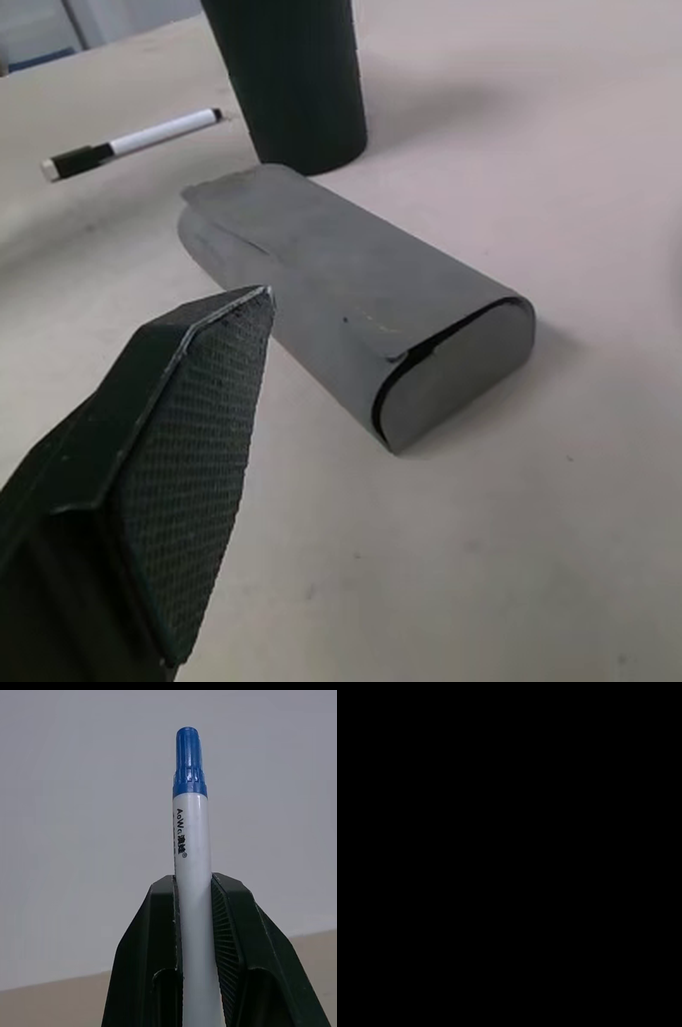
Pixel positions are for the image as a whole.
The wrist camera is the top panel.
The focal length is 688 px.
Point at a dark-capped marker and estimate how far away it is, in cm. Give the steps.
Position in the image: (133, 145)
Edges: (45, 173), (220, 111)
Size in the image = √((220 − 45)² + (173 − 111)²) = 186 px
Actual size ≈ 10.9 cm
Distance = focal length × actual size ÷ size in the image = 688 × 10.9 ÷ 186 = 40.3 cm
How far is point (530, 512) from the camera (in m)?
0.17
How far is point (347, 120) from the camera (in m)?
0.35
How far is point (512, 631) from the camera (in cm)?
14.8
